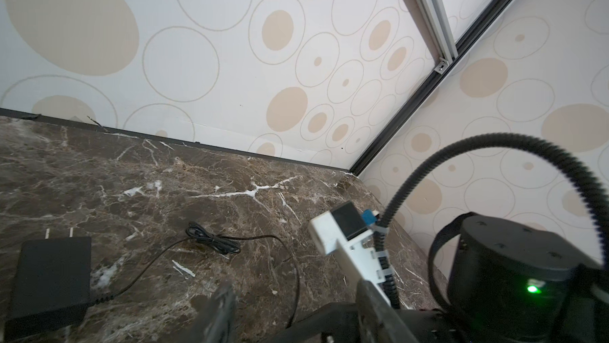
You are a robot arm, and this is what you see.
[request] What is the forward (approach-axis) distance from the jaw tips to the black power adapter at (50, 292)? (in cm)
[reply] 3.4
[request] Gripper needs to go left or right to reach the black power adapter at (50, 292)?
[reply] left
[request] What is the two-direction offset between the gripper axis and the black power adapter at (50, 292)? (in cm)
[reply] 15.1 left; 4.3 down
